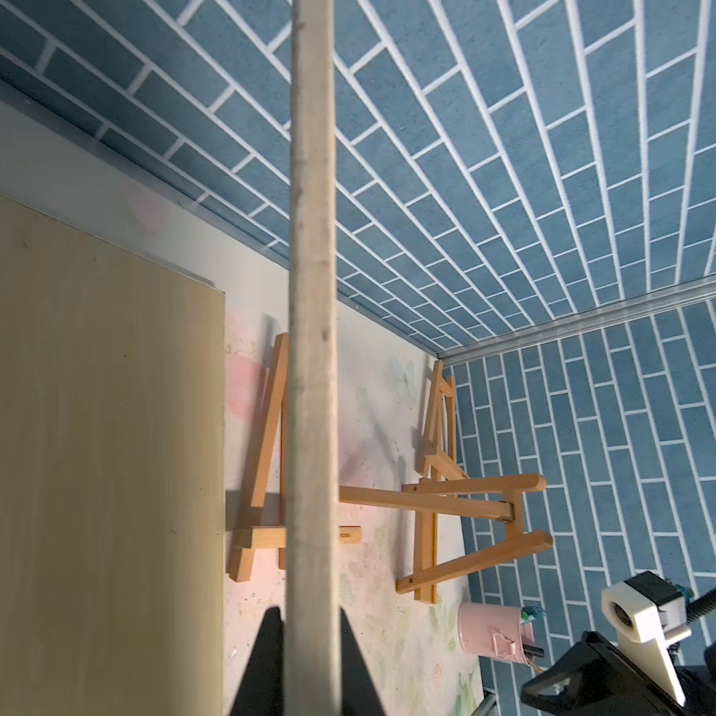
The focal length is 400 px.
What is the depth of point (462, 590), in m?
0.87
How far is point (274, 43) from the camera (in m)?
0.33
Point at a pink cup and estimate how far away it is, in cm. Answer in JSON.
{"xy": [492, 628], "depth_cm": 78.8}
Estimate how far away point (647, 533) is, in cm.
77.8
